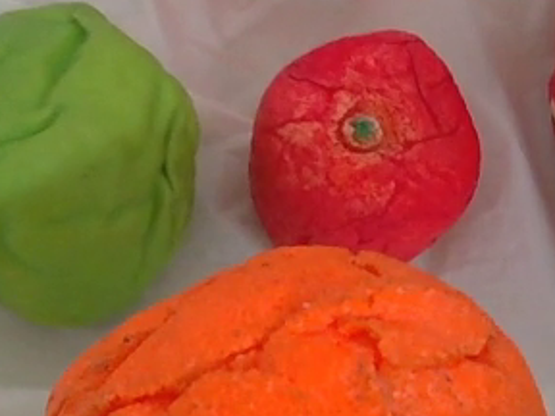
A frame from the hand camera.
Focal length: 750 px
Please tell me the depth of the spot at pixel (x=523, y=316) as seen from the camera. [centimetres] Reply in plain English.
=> Its depth is about 20.5 centimetres.
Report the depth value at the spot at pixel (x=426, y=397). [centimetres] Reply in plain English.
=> The camera is 7.2 centimetres from the spot at pixel (x=426, y=397).
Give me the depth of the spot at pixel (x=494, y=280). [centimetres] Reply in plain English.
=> I'd say 20.9 centimetres.
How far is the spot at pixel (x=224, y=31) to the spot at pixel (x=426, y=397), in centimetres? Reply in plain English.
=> Straight line: 18.9 centimetres.
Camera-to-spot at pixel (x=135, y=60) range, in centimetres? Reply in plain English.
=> Roughly 16.9 centimetres.
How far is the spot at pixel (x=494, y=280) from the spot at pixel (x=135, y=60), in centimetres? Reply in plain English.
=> About 11.4 centimetres apart.
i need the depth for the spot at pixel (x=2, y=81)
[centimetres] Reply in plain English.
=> Depth: 16.1 centimetres.
